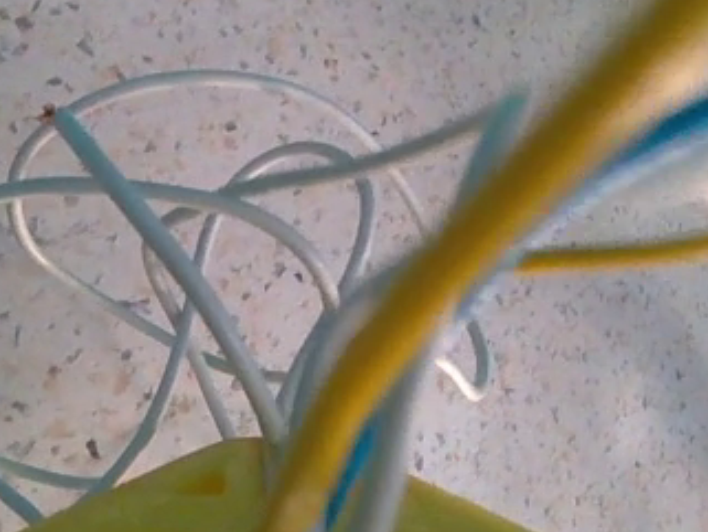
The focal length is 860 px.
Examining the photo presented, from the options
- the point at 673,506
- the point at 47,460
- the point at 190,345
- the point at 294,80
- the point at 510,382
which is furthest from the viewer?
the point at 673,506

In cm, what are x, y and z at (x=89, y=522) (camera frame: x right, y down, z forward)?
(-2.3, 2.2, 7.3)

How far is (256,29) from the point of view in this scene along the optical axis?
188 millimetres

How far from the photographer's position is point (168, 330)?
0.524 ft

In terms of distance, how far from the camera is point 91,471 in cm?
14.4

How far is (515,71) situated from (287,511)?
0.223 metres

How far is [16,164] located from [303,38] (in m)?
0.082

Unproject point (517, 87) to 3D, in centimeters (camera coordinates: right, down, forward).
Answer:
(5.0, -5.5, 26.7)

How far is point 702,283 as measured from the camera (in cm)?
34.2

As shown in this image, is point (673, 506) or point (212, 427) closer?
point (212, 427)

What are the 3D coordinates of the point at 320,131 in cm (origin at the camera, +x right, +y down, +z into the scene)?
(-0.8, -3.1, 19.8)

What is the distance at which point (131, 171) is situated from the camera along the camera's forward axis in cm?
15.8

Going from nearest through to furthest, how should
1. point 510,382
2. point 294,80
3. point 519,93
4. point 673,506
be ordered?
point 294,80 → point 510,382 → point 519,93 → point 673,506

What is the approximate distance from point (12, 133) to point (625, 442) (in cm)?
20.9

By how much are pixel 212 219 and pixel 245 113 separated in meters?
0.030

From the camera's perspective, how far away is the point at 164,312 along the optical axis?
159 mm

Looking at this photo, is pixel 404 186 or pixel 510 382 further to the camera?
pixel 510 382

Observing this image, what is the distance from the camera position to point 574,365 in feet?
0.863

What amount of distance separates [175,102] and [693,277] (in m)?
0.236

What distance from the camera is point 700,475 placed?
309 mm

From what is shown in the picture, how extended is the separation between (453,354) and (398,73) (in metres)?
0.073

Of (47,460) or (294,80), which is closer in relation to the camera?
(47,460)

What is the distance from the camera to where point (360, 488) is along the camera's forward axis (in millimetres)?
71
